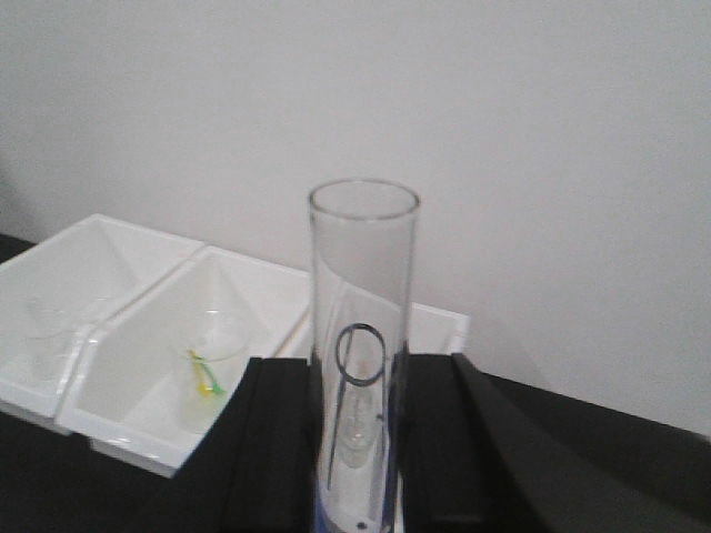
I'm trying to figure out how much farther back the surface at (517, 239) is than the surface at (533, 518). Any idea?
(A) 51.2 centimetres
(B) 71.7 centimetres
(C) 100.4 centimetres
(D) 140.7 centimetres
A
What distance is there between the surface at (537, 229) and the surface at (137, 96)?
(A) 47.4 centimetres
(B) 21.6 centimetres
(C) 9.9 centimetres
A
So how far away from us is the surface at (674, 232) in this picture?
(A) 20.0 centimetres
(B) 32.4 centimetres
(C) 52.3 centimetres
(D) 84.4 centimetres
C
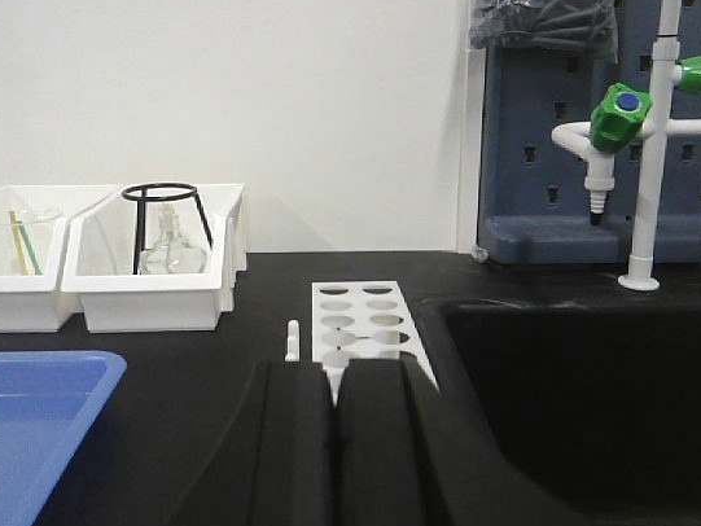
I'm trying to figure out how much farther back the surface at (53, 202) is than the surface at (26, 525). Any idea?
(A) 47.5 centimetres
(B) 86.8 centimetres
A
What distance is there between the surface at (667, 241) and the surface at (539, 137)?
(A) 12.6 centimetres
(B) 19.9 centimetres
B
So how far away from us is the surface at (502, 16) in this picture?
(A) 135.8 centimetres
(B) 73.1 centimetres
B
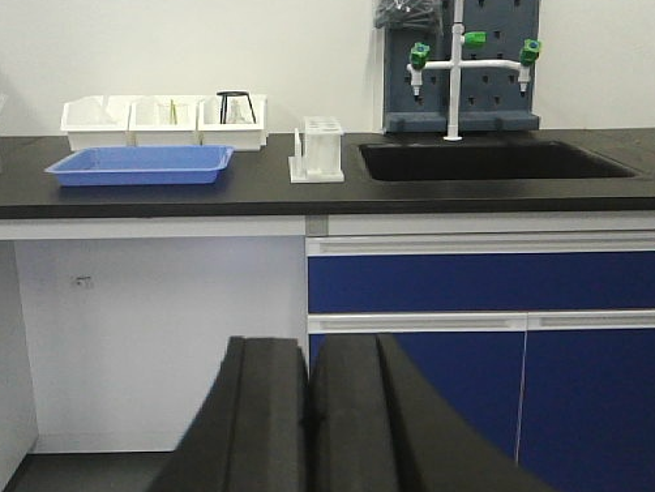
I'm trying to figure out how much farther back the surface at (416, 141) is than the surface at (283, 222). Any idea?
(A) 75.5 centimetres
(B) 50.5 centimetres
B
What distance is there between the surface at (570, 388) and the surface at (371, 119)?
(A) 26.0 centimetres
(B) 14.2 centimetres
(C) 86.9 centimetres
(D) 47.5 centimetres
C
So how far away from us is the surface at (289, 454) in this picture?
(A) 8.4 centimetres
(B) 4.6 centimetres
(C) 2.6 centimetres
A
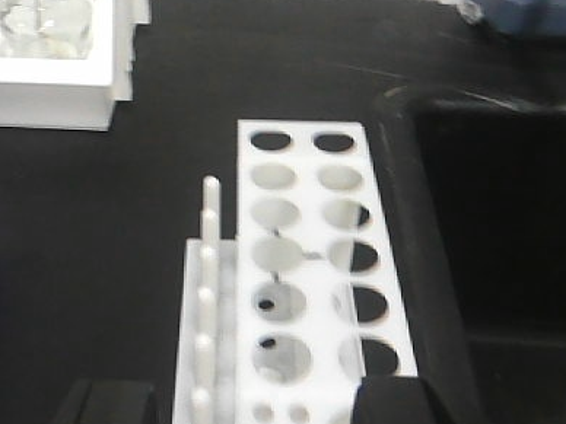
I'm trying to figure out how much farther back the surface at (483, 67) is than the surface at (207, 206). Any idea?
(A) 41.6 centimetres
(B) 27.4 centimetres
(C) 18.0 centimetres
B
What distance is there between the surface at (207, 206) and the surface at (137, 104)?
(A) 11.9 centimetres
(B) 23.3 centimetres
B
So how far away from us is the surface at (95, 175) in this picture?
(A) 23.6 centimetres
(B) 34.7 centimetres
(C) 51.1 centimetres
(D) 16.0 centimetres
C
